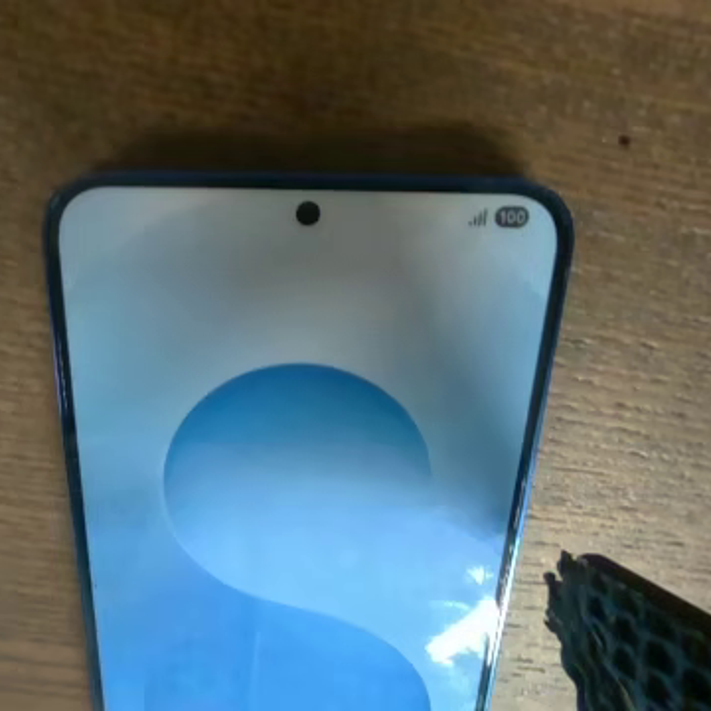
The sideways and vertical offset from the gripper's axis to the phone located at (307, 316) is 0.6 cm to the right and 3.5 cm up.
